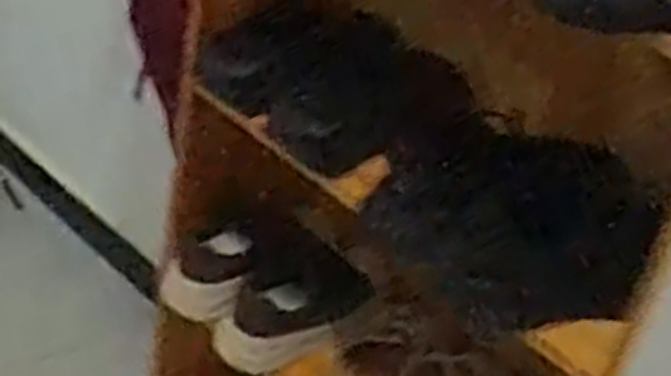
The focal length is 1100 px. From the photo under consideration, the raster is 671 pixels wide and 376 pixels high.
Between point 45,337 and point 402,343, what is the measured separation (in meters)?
1.332

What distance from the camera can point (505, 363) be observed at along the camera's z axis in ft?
4.057

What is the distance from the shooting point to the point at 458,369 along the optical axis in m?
1.273

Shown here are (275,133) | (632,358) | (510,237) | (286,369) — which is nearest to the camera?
(632,358)

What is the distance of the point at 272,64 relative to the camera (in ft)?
4.065

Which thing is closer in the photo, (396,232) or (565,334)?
(565,334)

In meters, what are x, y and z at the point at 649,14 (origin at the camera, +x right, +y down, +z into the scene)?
(0.286, -0.161, 1.052)

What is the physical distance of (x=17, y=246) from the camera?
7.902 ft

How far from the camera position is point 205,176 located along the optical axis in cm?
140.2

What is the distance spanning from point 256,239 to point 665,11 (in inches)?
23.08

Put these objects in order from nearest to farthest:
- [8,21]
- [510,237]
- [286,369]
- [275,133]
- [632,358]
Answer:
[632,358] → [510,237] → [275,133] → [286,369] → [8,21]

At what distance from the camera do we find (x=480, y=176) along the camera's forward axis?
1147mm

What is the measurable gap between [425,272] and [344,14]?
309mm

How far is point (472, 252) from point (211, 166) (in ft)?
1.206

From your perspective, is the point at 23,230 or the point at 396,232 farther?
the point at 23,230

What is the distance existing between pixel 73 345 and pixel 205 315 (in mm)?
1068

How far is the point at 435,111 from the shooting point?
1.155m

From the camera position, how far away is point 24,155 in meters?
2.342

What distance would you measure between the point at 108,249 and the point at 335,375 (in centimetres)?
100.9

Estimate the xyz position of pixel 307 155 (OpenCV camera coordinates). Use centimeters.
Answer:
(-3.3, -3.6, 125.2)

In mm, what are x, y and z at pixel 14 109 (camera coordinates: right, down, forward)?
(-686, -166, 2299)

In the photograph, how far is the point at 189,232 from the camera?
1.444m
